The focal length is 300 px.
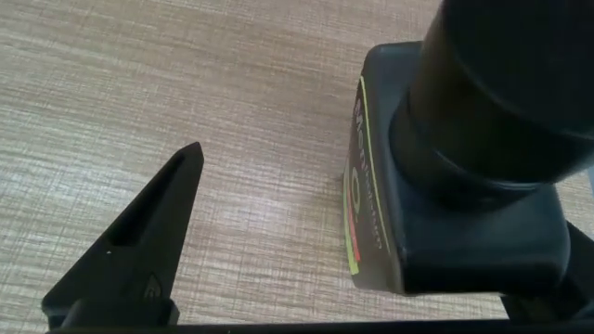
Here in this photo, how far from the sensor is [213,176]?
0.554 feet

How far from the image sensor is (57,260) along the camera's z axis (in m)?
0.14

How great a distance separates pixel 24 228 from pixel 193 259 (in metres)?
0.08

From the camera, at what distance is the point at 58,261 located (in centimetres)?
14.4

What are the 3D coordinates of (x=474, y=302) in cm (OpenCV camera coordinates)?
(9.8, 7.5, 16.6)

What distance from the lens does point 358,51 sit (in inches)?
8.55

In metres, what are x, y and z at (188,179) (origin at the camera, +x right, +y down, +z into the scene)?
(-0.037, 0.005, 0.107)

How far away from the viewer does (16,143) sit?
159 mm

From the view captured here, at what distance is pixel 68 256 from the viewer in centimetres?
14.5

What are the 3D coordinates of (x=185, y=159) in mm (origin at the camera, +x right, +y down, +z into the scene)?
(-38, -2, 106)

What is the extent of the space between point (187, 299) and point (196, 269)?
0.01m

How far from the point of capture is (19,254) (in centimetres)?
14.3

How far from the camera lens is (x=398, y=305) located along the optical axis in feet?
0.53

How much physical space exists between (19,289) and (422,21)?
0.30m

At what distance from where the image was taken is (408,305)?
16.2 centimetres
